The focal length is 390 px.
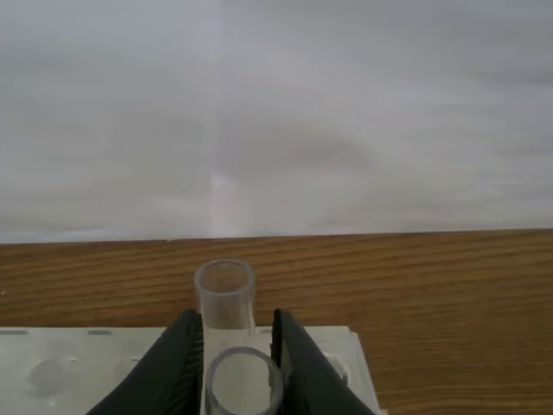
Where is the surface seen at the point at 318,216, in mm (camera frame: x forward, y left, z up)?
(318, -32, -7)

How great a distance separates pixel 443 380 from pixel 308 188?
5.90 inches

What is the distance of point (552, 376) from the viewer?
0.253m

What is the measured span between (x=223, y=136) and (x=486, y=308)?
0.218 meters

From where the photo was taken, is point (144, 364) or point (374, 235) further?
point (374, 235)

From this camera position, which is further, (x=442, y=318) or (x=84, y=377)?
(x=442, y=318)

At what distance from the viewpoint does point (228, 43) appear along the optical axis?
0.225m

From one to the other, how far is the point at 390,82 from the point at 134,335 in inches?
8.47

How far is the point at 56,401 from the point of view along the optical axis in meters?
0.113

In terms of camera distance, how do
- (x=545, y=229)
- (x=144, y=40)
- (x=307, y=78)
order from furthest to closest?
(x=545, y=229) > (x=307, y=78) > (x=144, y=40)

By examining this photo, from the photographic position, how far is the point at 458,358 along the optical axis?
25.5 centimetres

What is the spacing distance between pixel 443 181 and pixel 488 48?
0.328 feet

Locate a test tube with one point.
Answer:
(244,383)

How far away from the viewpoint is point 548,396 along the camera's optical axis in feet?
0.796

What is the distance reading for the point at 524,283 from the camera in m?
0.315

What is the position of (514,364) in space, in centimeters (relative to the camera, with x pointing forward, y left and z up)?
(25.6, -14.5, -9.7)

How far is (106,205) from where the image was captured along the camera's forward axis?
0.900ft

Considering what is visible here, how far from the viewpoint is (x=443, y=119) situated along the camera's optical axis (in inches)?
11.19
